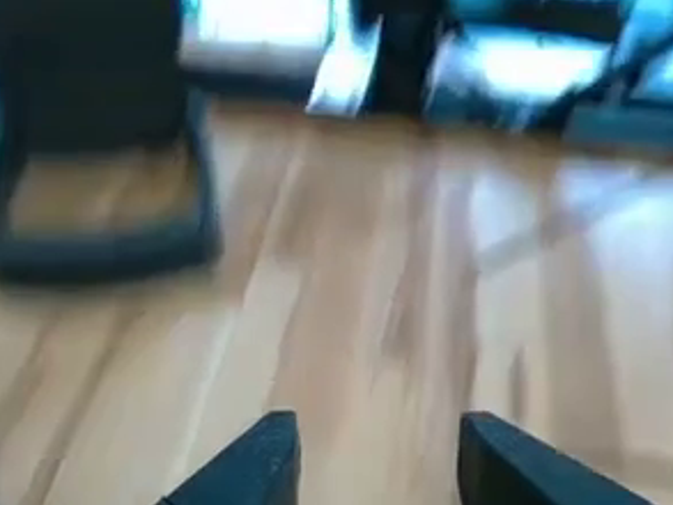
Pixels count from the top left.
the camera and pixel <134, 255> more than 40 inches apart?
no
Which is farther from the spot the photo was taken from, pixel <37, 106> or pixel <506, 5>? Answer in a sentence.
Of the pair pixel <37, 106> and pixel <506, 5>, the one farther out is pixel <506, 5>.
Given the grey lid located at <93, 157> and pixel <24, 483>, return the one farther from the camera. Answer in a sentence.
In this photo, of the grey lid located at <93, 157> and pixel <24, 483>, the more distant one is the grey lid located at <93, 157>.
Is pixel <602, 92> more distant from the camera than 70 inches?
no
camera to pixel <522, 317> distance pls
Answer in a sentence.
Pixel <522, 317> is at a depth of 21.8 inches.
